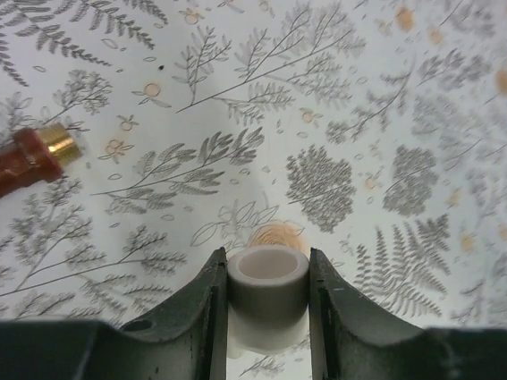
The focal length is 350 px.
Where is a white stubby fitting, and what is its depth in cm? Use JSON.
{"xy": [268, 291], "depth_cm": 12.6}
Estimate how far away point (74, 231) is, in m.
0.19
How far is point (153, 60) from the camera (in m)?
0.21
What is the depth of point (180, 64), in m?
0.22
